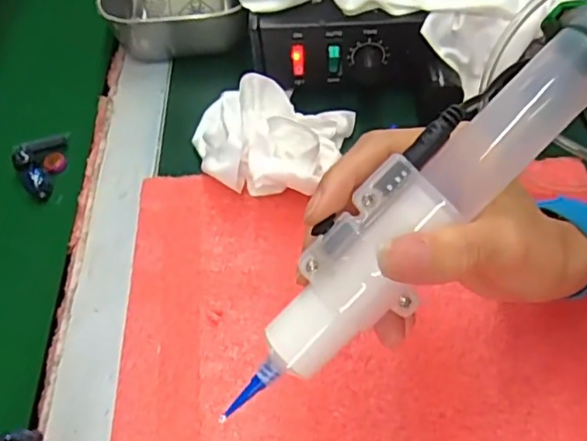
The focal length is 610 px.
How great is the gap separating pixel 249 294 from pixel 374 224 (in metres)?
0.131

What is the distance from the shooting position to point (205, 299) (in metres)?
0.325

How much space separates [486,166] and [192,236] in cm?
18.5

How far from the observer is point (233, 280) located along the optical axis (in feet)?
1.088

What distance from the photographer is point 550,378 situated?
29.2 cm

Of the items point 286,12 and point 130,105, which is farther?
point 130,105

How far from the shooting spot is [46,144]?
39.4 cm

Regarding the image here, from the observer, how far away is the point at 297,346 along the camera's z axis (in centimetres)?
21.3

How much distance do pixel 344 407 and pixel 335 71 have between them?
21.6cm

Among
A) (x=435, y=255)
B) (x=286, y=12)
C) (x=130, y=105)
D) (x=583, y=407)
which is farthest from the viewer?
(x=130, y=105)

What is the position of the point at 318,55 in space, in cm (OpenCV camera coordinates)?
(1.6, -10.6, 39.0)

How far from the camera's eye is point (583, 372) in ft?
0.960

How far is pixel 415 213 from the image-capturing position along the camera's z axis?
0.207 m

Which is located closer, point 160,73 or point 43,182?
point 43,182

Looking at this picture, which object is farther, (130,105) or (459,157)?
(130,105)

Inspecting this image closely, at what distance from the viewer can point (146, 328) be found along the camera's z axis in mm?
316

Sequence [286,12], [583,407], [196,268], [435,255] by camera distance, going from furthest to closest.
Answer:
[286,12], [196,268], [583,407], [435,255]

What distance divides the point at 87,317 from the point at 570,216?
24.7cm

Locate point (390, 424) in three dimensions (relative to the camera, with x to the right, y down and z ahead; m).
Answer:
(0.045, 0.094, 0.285)

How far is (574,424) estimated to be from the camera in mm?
279

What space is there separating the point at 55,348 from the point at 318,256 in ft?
0.584

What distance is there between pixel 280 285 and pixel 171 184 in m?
0.094

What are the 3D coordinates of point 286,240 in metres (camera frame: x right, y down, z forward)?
(-0.003, 0.011, 0.345)
